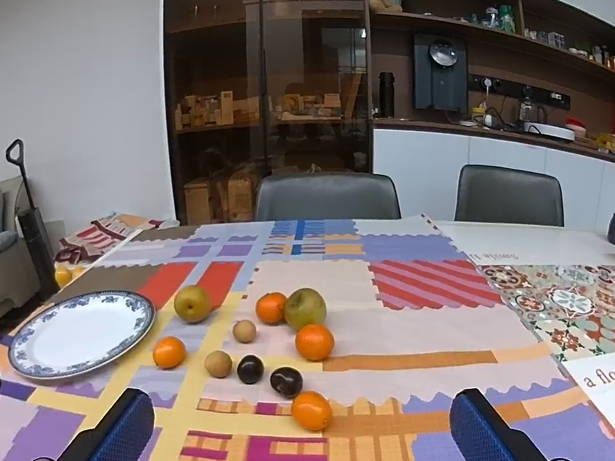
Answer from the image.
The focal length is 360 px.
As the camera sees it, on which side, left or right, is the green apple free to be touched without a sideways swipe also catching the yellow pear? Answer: Right
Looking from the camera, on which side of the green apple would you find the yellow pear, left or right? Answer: Left
